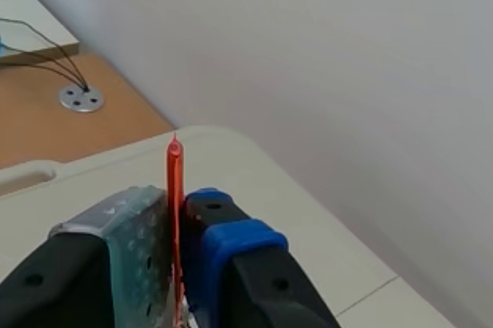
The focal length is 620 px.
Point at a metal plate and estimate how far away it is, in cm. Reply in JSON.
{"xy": [77, 99], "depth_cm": 103.6}
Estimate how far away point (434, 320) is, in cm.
57.4
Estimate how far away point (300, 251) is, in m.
0.597
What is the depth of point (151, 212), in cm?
11.9
